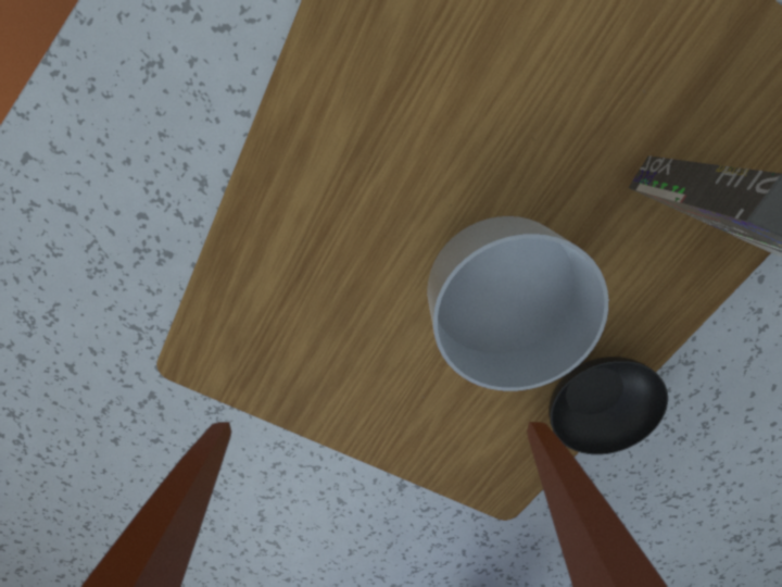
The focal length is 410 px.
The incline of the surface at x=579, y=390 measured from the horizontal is 0 deg.
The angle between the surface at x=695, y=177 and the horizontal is 90 deg.
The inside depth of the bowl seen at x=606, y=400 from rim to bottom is 1 inch.
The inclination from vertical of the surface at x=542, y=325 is 90 deg.
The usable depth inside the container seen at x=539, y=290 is 2 inches.
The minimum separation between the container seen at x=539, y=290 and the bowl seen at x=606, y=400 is 1 inch.
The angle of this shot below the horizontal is 67 deg.
